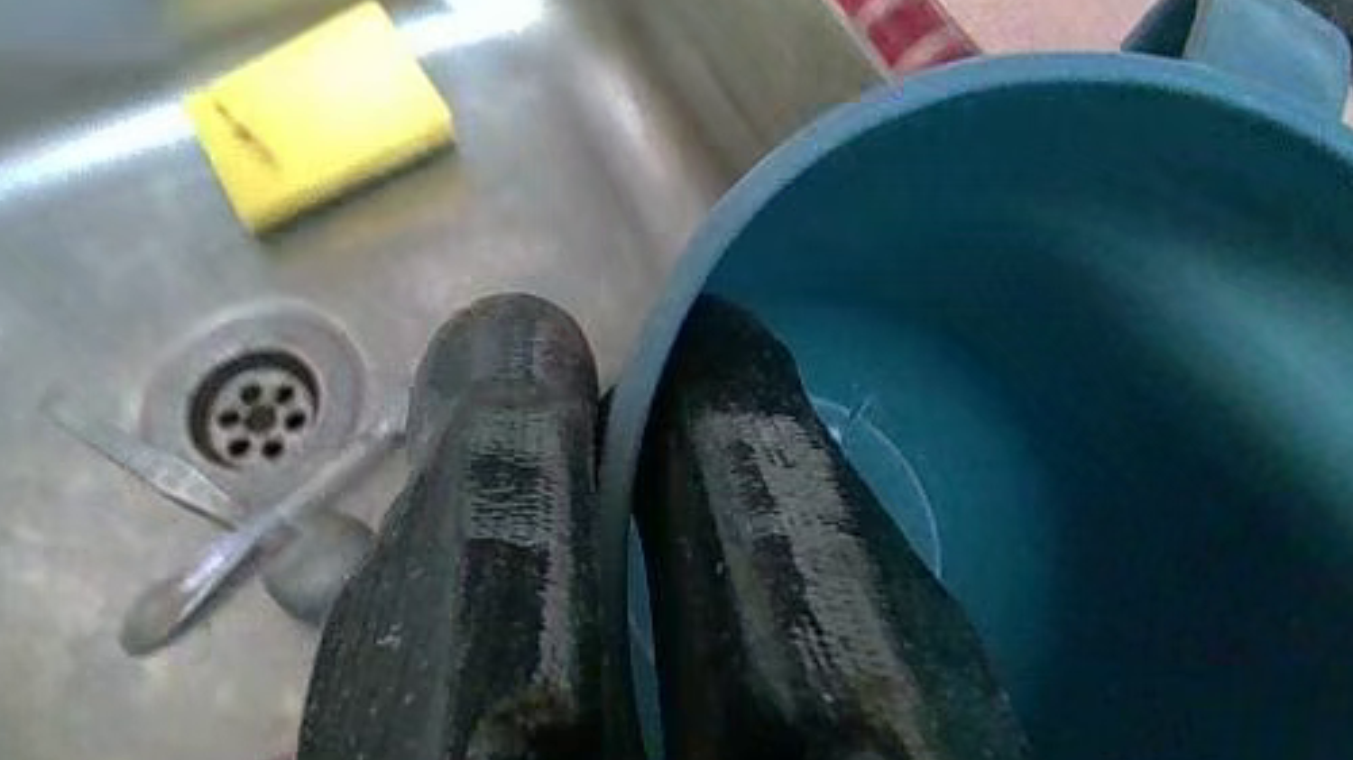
From this vantage point, how far off is the yellow sponge?
1. 0.45 m 2. 0.96 m
1
Would the yellow sponge go between two walls 0.05 m apart?
1. Yes 2. No
2
